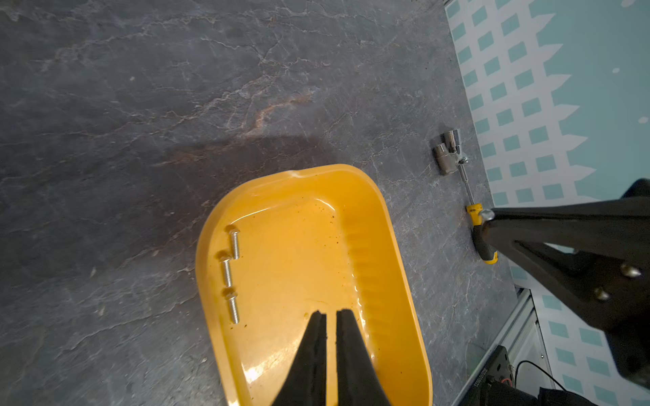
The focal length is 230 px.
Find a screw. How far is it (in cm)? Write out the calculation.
Location: (231, 296)
Endpoints: (231, 293), (234, 323)
Size in the image = √((234 - 231)² + (323 - 293)²) = 30 px
Real size ≈ 2.4 cm
Distance from the camera = focal length · real size / size in the image = 230 · 2.4 / 30 = 18.4 cm
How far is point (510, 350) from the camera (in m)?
0.449
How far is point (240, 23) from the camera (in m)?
0.236
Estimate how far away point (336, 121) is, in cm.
29.0
